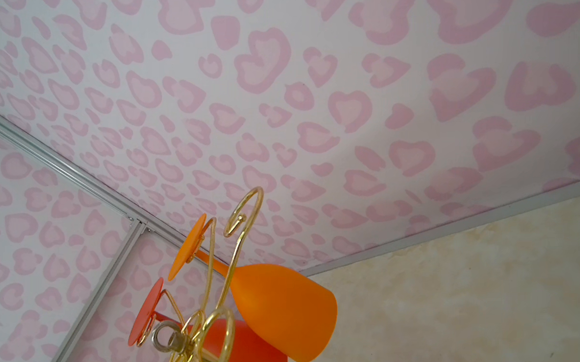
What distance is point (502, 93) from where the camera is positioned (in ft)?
1.387

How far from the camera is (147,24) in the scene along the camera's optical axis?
46.8 centimetres

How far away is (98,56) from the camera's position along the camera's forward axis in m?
0.531

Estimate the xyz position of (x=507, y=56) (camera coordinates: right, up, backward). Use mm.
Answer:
(212, 115, -395)

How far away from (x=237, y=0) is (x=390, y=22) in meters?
0.179

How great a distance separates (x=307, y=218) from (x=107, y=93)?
46.2 centimetres

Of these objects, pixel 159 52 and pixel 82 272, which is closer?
pixel 159 52

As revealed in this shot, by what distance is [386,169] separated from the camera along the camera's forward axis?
1.763 ft

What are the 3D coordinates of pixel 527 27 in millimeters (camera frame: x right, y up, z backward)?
(215, 133, -375)

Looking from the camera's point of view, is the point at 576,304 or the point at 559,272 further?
the point at 559,272

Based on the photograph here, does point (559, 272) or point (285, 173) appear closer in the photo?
point (559, 272)

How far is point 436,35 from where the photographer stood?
1.299ft

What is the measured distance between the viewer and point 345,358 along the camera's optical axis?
0.544 meters

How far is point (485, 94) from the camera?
1.400 feet

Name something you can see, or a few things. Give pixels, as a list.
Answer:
- gold wine glass rack (192, 352)

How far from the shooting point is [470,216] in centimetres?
54.2

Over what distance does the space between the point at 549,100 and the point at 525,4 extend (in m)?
0.108

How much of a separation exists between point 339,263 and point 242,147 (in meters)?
0.313
